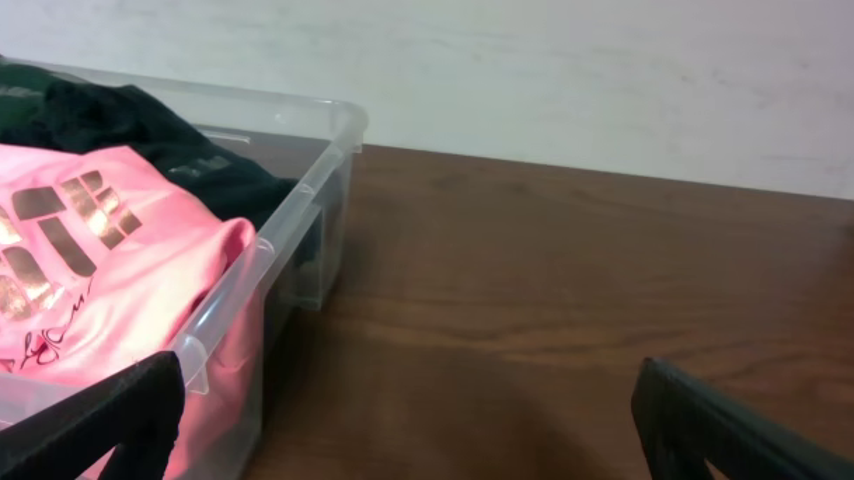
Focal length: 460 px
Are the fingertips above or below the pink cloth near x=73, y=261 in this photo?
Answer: below
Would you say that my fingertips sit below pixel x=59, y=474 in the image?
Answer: no
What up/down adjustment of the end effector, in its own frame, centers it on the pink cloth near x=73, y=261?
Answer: down by 2.9 cm
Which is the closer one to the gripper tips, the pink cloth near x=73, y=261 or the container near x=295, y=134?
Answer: pink cloth
